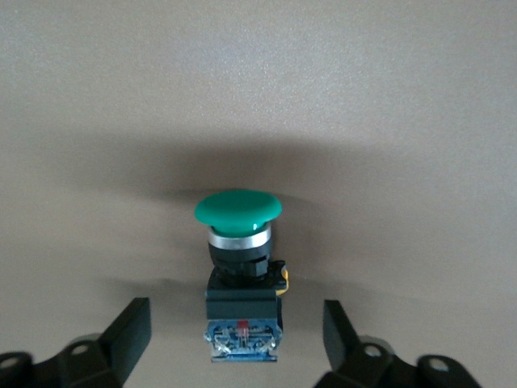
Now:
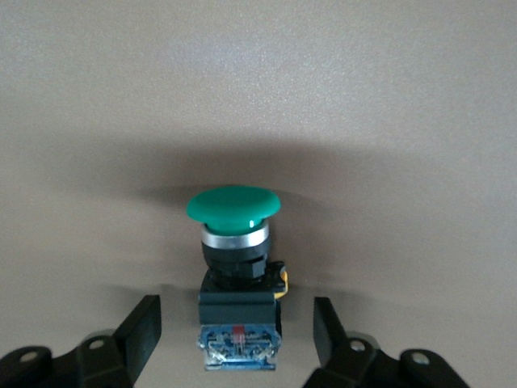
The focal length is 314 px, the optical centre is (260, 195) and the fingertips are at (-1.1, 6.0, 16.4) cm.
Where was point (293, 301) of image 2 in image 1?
[292, 295]
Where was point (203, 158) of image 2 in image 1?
[208, 163]
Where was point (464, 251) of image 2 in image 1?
[455, 251]
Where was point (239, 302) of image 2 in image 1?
[243, 299]
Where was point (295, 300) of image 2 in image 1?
[294, 294]
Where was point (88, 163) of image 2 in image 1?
[94, 162]
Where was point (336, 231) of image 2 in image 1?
[334, 231]
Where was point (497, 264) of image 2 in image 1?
[485, 263]
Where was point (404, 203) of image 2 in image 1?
[397, 206]
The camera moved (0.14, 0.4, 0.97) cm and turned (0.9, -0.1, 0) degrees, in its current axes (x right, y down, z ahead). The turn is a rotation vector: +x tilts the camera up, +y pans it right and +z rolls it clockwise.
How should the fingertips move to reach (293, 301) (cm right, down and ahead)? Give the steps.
Same point in image 1: (292, 295)
Lens distortion: small
Corrected for the turn = (292, 295) rotated by (-0.9, 0.1, 0) degrees = (293, 300)
Parallax in y = 300 - 301 = -1 px, too small to triangulate
Depth ≈ 16.0 cm
Right of the camera = (x - centre x) × depth / focal length = (293 - 260) × 16.0 / 314 = 1.7 cm
Down from the camera = (y - centre y) × depth / focal length = (301 - 195) × 16.0 / 314 = 5.4 cm
From the fingertips = (right, down, depth) - fingertips = (1.7, 5.4, 16.0) - (-1.1, 6.0, 16.4) = (2.8, -0.6, -0.4) cm
Between the fingers? maybe
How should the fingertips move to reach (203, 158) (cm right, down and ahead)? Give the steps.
Same point in image 1: (208, 163)
Lens distortion: small
Corrected for the turn = (208, 163) rotated by (-0.9, 0.1, 0) degrees = (209, 168)
Parallax in y = 168 - 158 = 10 px
Pixels from centre = 168 - 195 = -27 px
Depth = (focal length × move down - pixels from centre × move ahead) / parallax = (314 × 0.4 - (-27) × 0.97) / 10 = (125.6 - (-26.19)) / 10 = 151.79 / 10 = 15.2 cm
Right of the camera = (x - centre x) × depth / focal length = (203 - 260) × 15.2 / 314 = -2.8 cm
Down from the camera = (y - centre y) × depth / focal length = (158 - 195) × 15.2 / 314 = -1.8 cm
From the fingertips = (right, down, depth) - fingertips = (-2.8, -1.8, 15.2) - (-1.1, 6.0, 16.4) = (-1.7, -7.8, -1.2) cm
Between the fingers? no
